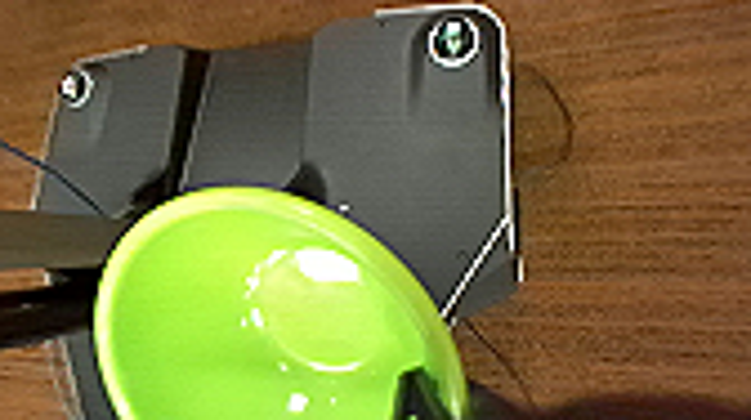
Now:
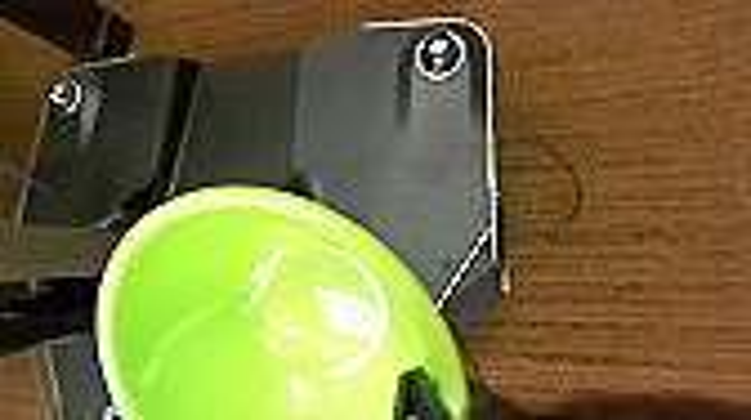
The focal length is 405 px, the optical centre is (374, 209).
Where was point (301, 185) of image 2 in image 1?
[314, 176]
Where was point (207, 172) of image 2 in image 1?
[219, 162]
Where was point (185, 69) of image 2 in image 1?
[194, 60]
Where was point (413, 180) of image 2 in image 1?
[427, 171]
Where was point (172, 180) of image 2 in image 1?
[185, 168]
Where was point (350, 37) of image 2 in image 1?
[362, 24]
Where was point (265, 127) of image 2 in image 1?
[276, 117]
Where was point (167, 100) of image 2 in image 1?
[176, 91]
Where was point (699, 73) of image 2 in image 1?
[723, 57]
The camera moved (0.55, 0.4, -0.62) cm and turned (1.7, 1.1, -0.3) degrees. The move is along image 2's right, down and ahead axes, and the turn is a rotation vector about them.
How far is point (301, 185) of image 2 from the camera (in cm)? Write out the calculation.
In image 1: (314, 176)
Lens distortion: small
With the camera's turn undone = (314, 176) rotated by (-1.7, -1.1, 0.3) degrees = (306, 188)
Disparity in x = 306 - 301 = 5 px, too small to triangulate
Depth: about 47.7 cm
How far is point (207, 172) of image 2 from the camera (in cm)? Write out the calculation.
In image 1: (219, 162)
Lens distortion: small
With the camera's turn undone = (219, 162) rotated by (-1.7, -1.1, 0.3) degrees = (211, 173)
Disparity in x = 211 - 207 = 4 px, too small to triangulate
Depth: about 55.4 cm
